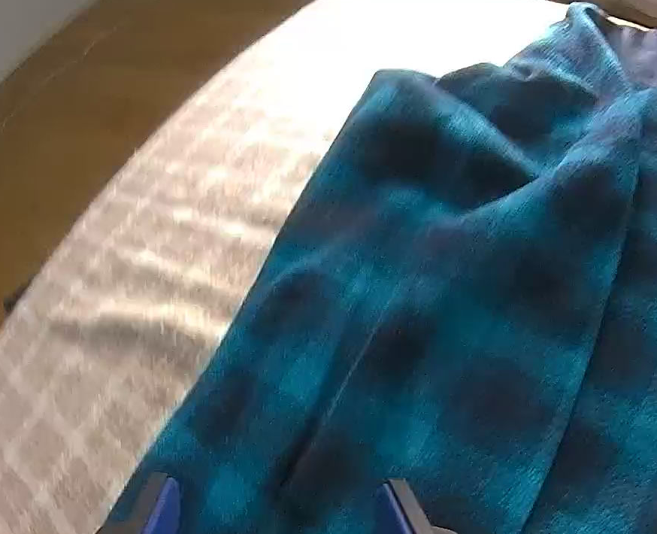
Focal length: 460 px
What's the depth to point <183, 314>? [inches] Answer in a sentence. From the viewpoint of this photo, point <183, 314> is 10.1 inches away.
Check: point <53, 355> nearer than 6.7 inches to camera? no
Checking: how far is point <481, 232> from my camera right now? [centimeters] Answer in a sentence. In this image, the depth of point <481, 232> is roughly 19.9 centimeters.
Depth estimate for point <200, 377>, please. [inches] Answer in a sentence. The camera is separated from point <200, 377> by 8.6 inches.
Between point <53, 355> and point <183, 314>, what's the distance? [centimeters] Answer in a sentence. The Euclidean distance from point <53, 355> to point <183, 314> measures 10.5 centimeters.
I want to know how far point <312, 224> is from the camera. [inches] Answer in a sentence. Point <312, 224> has a depth from the camera of 10.0 inches.
